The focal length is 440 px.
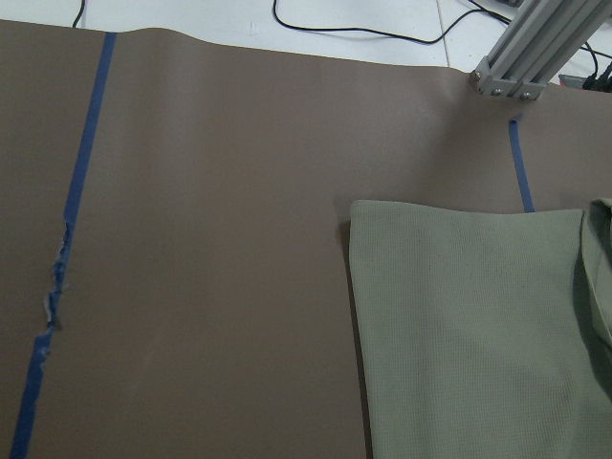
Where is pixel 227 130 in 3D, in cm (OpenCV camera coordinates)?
(-7.1, -9.1, 39.7)

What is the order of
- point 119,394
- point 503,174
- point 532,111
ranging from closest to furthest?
point 119,394 < point 503,174 < point 532,111

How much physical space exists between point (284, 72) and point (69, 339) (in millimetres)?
300

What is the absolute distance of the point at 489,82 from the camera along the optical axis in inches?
17.59

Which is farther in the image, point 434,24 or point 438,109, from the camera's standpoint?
point 434,24

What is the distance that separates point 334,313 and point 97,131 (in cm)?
25.0

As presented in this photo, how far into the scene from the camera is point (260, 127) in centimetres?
40.5

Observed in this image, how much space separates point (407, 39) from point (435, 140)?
10.99 inches

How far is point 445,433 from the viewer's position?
323 mm

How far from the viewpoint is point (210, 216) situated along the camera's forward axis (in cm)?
36.2

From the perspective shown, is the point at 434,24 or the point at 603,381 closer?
the point at 603,381

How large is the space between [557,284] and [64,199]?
0.417 metres

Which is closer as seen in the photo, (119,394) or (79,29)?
(119,394)

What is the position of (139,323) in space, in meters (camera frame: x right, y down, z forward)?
(-0.120, 0.066, 0.320)

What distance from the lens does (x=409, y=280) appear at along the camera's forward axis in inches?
14.45

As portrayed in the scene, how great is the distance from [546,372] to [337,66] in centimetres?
33.6

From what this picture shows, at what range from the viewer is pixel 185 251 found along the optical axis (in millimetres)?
346

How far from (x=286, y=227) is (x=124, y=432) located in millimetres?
187

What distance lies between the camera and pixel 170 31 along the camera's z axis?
17.03 inches

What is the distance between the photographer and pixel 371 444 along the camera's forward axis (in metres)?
0.312

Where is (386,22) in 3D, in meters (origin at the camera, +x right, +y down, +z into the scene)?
(0.117, -0.305, 0.645)

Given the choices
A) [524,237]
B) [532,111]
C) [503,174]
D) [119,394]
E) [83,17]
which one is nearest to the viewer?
[119,394]

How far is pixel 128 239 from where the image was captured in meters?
0.343
